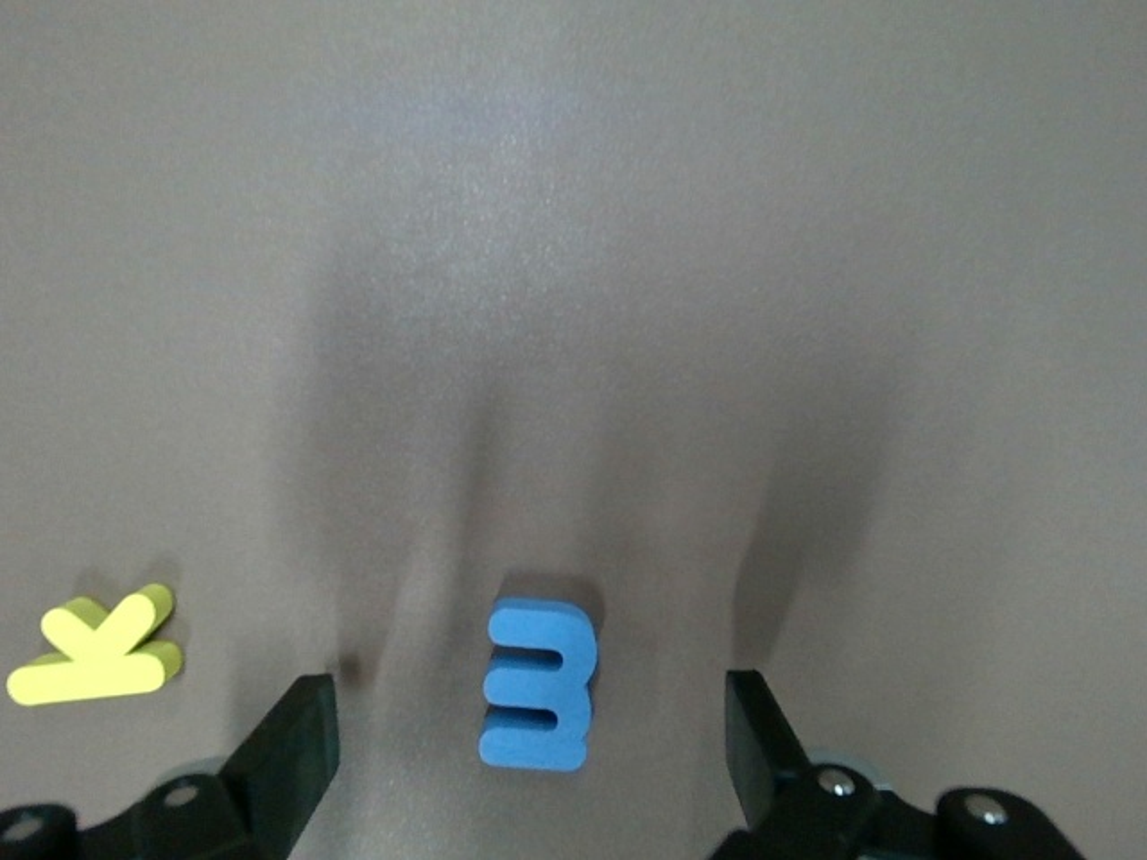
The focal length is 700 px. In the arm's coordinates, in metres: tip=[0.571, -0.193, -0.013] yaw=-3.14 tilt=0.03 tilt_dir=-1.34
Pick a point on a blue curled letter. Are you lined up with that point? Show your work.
Blue curled letter: at (534, 730)
Where the gripper would land: (531, 685)
Gap right in the image ~ 0.001 m
Gap up in the image ~ -0.005 m
Image right, in the arm's axes = (cos(yaw), sin(yaw)) = (cos(-3.14), sin(-3.14)) = (-1.000, -0.002)
Image up, in the arm's axes = (-sin(yaw), cos(yaw)) = (0.002, -1.000)
Move = gap right * image right + gap up * image up = 0.001 * (-1.000, -0.002) + (-0.005) * (0.002, -1.000) = (-0.001, 0.005) m
New position = tip + move = (0.571, -0.193) + (-0.001, 0.005) = (0.570, -0.188) m
Distance to move = sqrt((-0.001)**2 + 0.005**2) = 0.005 m
Lined up (within 0.02 m)? 0.005 < 0.02, so yes
